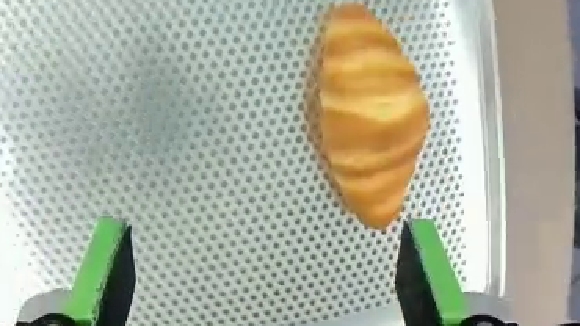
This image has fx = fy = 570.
(1) Which direction, right or left, gets the perforated metal tray at (112, 71) over to the croissant?
Solution: right
(2) With the gripper fingers opening to 4 centimetres, is the croissant narrow enough to fit between them? Write 1 for yes and 0 for no.
Solution: 0
